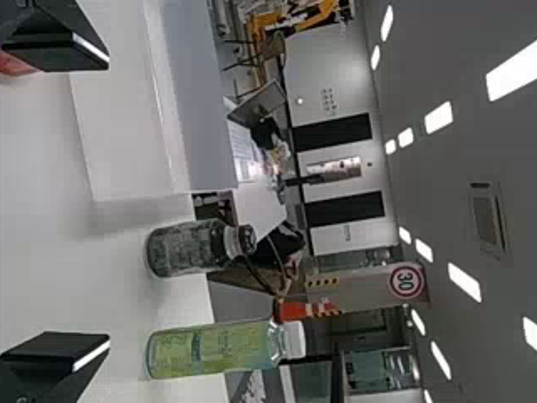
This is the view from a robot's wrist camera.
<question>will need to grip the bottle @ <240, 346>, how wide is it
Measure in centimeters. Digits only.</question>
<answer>5.2</answer>
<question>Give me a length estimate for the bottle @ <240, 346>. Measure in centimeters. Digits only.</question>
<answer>18.7</answer>
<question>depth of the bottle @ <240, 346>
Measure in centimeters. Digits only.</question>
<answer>41.5</answer>
